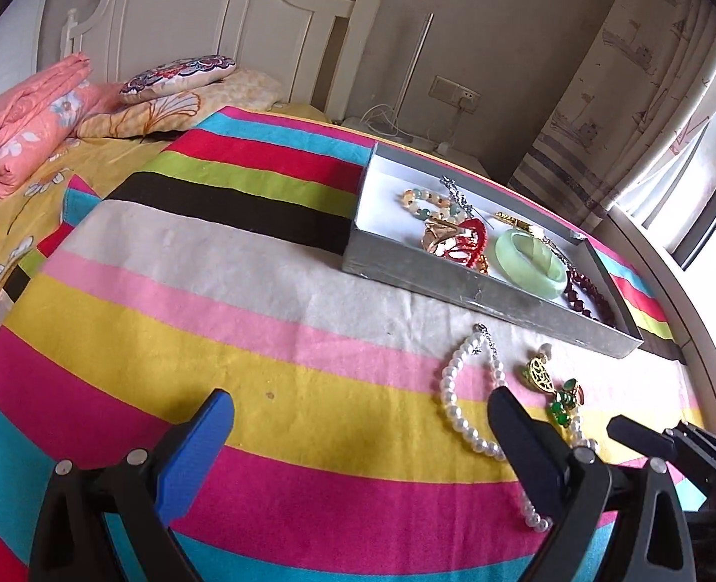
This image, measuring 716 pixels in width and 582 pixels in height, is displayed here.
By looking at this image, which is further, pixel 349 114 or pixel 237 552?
pixel 349 114

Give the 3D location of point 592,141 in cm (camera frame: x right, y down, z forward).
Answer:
(66.1, -43.5, 61.1)

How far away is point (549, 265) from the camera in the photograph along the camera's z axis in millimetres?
258

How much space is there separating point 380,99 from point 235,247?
990mm

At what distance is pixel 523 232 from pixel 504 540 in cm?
25.6

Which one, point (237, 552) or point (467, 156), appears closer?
point (237, 552)

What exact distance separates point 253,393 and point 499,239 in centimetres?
23.1

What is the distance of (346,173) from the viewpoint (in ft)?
0.930

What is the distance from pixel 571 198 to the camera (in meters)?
0.710

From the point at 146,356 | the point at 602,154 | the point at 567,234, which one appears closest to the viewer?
the point at 146,356

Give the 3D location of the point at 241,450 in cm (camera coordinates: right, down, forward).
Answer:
(-4.7, 6.3, 10.5)

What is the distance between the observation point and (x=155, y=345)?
0.400 feet

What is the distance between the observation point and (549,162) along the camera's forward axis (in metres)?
0.711

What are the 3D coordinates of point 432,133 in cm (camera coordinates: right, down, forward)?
(26.8, -57.2, 99.5)

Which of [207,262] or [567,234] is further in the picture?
[567,234]

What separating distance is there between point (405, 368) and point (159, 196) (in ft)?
0.701

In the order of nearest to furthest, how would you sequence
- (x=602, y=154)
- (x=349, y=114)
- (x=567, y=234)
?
(x=567, y=234) < (x=602, y=154) < (x=349, y=114)

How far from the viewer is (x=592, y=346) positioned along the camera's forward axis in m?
0.206

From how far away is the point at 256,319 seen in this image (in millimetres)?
149

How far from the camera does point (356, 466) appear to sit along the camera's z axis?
0.371 ft

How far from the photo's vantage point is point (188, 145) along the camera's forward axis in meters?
0.255

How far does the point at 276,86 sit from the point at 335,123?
9.72 inches

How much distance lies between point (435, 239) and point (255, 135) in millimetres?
243
